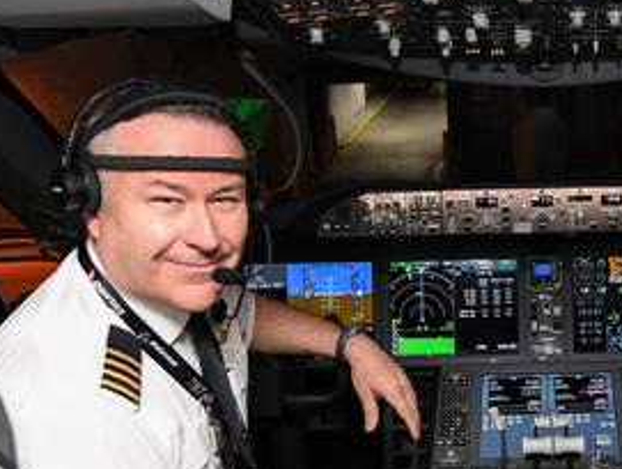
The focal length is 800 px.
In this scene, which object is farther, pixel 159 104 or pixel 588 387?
pixel 588 387

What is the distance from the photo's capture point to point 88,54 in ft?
22.8

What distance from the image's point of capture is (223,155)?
1487 millimetres

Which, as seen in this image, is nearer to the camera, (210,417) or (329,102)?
(210,417)

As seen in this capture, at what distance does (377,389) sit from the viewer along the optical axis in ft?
6.02

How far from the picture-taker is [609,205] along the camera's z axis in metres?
2.33

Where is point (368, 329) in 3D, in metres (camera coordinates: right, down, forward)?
(0.19, 0.31, 2.55)

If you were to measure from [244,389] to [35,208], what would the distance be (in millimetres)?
1091

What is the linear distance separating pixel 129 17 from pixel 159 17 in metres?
0.06

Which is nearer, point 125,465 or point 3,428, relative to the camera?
point 3,428

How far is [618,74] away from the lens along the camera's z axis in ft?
7.88

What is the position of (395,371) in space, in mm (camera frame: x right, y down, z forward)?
(200, 320, 1853)

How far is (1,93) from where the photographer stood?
2342 mm

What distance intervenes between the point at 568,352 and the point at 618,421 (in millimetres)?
270

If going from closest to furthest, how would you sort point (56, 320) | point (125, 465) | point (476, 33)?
point (125, 465)
point (56, 320)
point (476, 33)

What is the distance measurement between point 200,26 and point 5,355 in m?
1.10

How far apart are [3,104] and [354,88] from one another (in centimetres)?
631

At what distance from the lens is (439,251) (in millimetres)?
2503

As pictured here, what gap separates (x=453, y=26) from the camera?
208cm

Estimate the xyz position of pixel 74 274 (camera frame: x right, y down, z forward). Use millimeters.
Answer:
(-389, 75, 1436)

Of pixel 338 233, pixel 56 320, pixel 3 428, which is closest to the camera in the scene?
pixel 3 428

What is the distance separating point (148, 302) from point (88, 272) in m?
0.12

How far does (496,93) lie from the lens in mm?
3382
